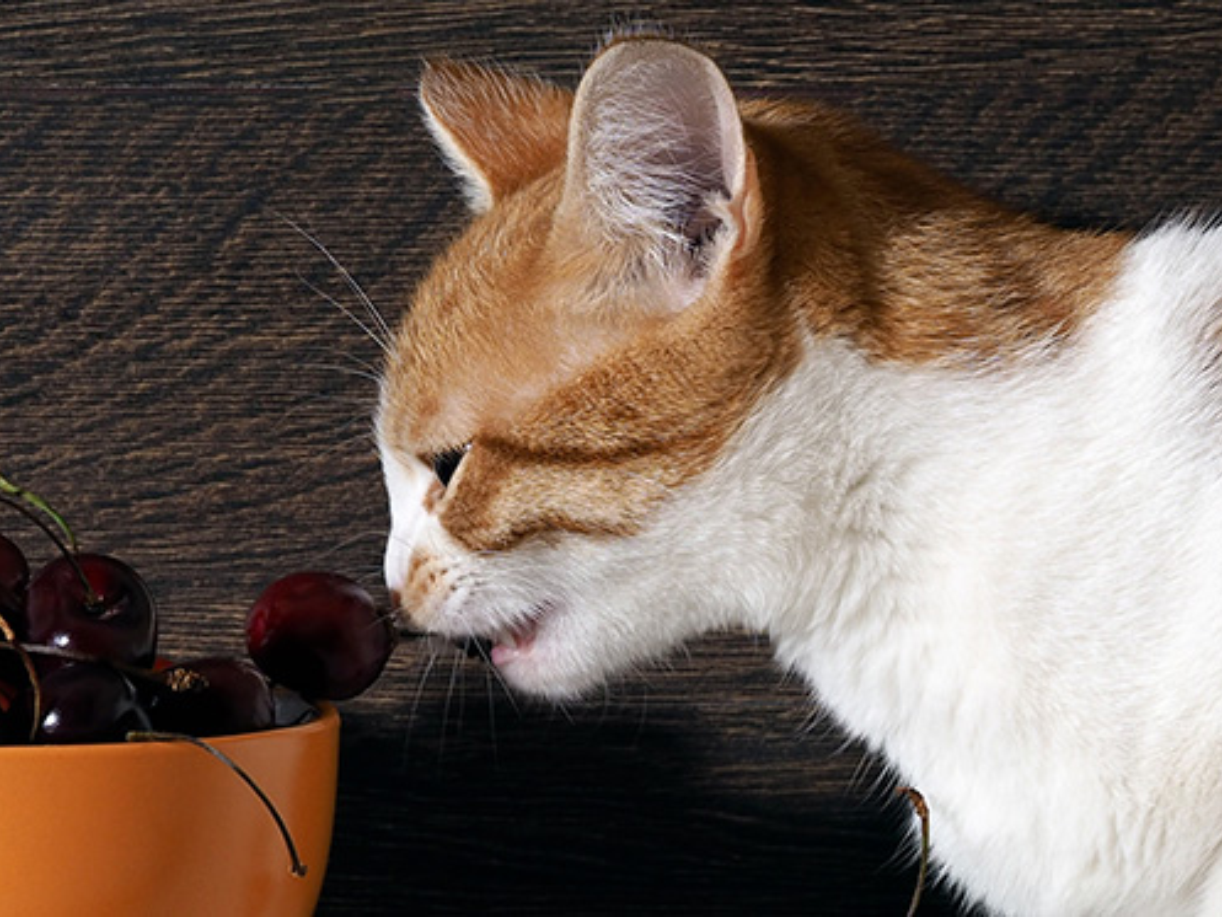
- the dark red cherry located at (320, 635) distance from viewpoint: 0.473 metres
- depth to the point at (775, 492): 0.456 metres
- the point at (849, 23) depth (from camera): 0.568 metres
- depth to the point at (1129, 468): 0.443 metres
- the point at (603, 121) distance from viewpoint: 0.440 metres
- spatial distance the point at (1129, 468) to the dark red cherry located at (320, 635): 0.136 metres
